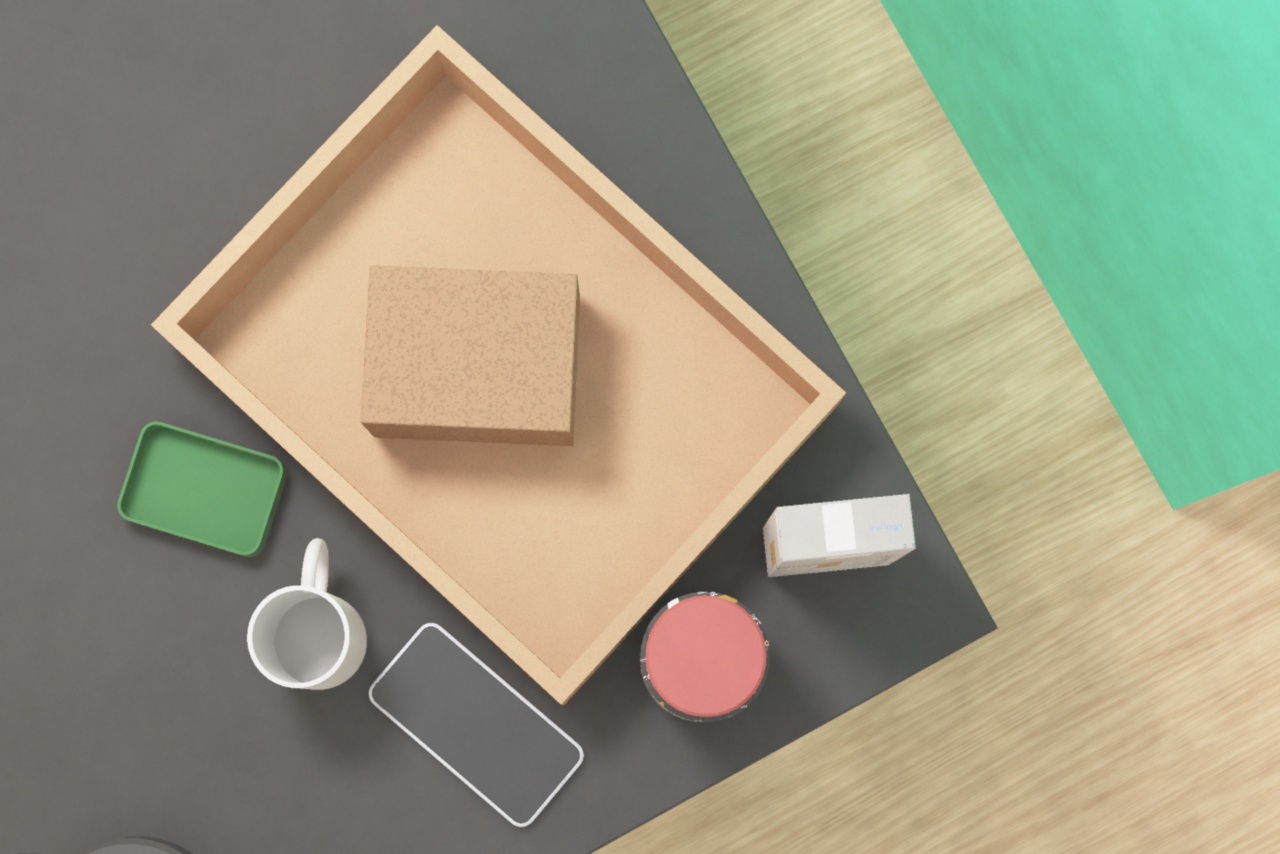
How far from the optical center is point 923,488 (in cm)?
247.4

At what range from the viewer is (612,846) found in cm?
242.7

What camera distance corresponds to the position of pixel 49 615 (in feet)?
5.694

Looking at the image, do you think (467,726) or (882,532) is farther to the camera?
(467,726)

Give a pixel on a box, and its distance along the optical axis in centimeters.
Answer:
(471, 355), 166.6 centimeters

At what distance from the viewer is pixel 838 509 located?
1573 mm

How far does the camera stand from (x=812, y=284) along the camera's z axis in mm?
2500

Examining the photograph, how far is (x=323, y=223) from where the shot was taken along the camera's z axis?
176.9 cm

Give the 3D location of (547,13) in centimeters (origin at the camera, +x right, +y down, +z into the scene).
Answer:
(-7.0, -31.5, 179.3)

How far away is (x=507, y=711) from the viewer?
5.641 feet

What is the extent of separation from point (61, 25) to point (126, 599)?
0.440 metres

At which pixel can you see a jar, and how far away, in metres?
(704, 657), 1.609 metres

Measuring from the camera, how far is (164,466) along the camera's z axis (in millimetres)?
1746

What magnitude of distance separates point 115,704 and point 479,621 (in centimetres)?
28.8

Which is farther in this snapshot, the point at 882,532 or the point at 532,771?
the point at 532,771

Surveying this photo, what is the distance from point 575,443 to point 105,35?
1.561 ft

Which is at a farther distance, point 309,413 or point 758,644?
point 309,413

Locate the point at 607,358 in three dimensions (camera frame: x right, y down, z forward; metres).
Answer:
(-0.024, -0.051, 1.757)

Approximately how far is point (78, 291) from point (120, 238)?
5.1cm
